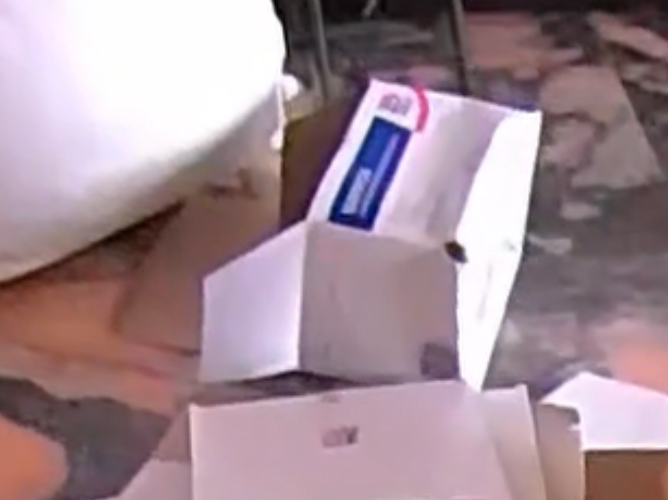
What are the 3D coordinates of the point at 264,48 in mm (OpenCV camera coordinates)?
(-71, -207, 1597)

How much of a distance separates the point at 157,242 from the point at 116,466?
0.745ft

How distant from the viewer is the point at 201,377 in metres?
1.406

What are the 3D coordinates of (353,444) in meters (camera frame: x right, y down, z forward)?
(0.016, 0.159, 1.254)

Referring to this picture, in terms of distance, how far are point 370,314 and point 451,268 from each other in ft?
0.313

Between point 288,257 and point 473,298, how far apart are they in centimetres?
17.8

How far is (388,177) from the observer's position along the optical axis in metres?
1.421

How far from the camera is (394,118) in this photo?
55.86 inches

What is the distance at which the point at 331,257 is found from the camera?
4.282ft

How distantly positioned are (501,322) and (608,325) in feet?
0.348

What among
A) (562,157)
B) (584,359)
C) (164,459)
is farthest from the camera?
(562,157)

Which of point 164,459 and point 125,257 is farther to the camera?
point 125,257

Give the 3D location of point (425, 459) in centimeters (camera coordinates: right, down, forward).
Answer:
(7.5, 17.2, 125.4)

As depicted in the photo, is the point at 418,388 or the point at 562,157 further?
the point at 562,157

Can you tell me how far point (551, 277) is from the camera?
1565mm

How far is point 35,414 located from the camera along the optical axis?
137.8 cm

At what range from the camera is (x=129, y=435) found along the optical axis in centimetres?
135.9

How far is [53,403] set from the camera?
138.2 cm

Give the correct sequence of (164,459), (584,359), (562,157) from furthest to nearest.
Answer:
1. (562,157)
2. (584,359)
3. (164,459)

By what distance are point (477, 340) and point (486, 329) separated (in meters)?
0.039

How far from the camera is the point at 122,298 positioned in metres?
1.425

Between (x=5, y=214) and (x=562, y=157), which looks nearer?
(x=5, y=214)

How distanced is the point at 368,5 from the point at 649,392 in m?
0.677
